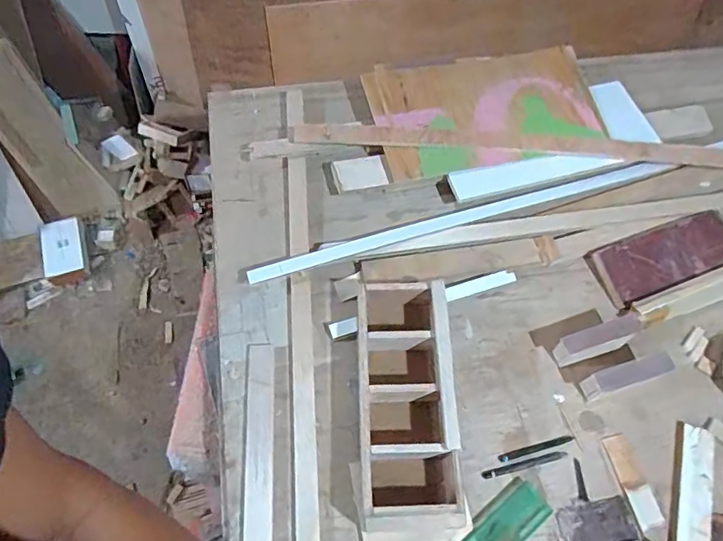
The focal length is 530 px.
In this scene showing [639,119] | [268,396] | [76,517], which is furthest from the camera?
[639,119]

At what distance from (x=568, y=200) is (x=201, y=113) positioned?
3.459 feet

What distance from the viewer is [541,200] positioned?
82.0cm

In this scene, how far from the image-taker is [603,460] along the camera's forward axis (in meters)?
0.677

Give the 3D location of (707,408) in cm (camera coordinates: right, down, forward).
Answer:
(47.2, 18.8, 71.8)

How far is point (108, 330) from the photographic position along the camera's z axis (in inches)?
60.40

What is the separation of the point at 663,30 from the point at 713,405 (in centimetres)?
124.4

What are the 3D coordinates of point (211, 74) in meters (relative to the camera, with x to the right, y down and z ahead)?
(-0.409, -0.533, 1.434)

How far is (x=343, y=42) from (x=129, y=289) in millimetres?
943

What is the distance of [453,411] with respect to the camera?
0.610 m

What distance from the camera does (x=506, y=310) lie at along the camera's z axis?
0.764m

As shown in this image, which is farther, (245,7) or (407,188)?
(245,7)

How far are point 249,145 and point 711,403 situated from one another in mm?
771

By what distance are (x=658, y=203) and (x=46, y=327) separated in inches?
61.77

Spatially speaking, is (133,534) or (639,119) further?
(639,119)

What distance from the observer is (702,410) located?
0.716 metres

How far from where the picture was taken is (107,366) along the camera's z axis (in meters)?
1.491

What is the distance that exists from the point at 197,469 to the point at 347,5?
1105mm

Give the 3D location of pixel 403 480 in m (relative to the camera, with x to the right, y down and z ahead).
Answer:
(0.050, 0.252, 0.632)

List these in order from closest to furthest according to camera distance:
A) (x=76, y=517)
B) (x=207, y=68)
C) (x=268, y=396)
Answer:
1. (x=76, y=517)
2. (x=268, y=396)
3. (x=207, y=68)

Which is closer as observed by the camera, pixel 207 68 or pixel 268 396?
pixel 268 396

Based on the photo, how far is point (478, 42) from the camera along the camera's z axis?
1.448 metres

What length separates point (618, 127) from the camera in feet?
2.872
